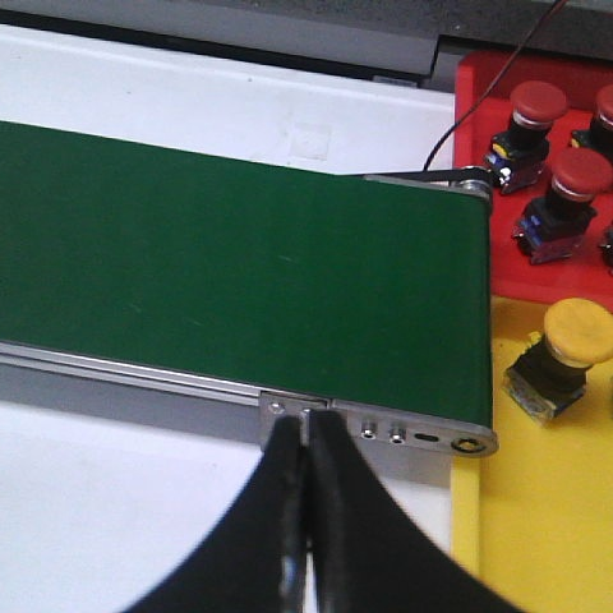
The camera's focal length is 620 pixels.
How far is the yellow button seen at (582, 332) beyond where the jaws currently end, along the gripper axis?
0.187 m
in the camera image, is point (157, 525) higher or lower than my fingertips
lower
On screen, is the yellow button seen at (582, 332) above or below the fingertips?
above
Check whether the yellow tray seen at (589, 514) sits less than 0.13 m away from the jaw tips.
no
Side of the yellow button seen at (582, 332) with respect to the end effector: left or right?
right
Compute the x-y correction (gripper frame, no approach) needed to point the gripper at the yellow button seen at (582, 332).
0.138 m to the right and 0.058 m down
